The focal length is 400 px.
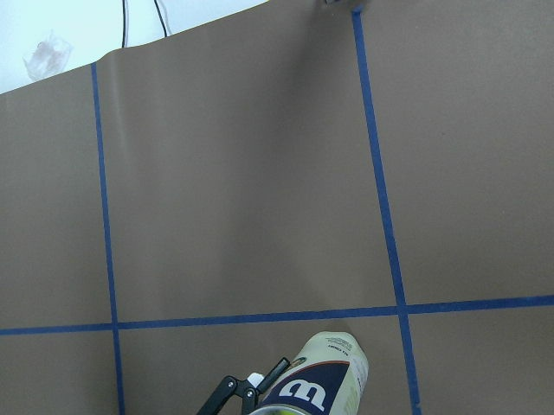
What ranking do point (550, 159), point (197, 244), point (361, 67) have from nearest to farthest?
point (550, 159), point (361, 67), point (197, 244)

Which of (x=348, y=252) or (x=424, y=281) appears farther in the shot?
(x=348, y=252)

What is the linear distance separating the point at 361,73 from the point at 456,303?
28.0cm

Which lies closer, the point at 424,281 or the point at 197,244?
the point at 424,281

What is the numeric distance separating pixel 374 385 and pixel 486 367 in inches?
4.68

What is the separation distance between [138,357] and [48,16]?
2.226 feet

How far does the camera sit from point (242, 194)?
0.52 m

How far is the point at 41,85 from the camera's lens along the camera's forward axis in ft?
2.14

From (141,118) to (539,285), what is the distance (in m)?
0.54

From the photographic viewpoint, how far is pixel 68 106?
62.9 centimetres

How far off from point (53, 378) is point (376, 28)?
68.0cm

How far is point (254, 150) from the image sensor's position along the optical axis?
516mm

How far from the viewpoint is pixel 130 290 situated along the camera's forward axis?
574 millimetres

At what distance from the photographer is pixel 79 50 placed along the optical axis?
29.44 inches

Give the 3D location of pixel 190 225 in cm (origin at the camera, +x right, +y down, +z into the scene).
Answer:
(-11.9, 2.6, 54.4)

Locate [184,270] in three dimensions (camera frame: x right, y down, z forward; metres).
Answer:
(-0.126, 0.088, 0.544)

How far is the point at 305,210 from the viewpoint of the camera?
1.605ft

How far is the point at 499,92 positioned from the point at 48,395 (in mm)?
747

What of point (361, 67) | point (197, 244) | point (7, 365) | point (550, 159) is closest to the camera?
point (550, 159)

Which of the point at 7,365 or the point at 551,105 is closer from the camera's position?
the point at 551,105

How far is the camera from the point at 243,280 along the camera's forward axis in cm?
51.3

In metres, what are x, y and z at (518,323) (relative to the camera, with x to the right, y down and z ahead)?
(0.246, 0.120, 0.406)

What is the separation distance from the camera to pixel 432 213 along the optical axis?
1.440 ft
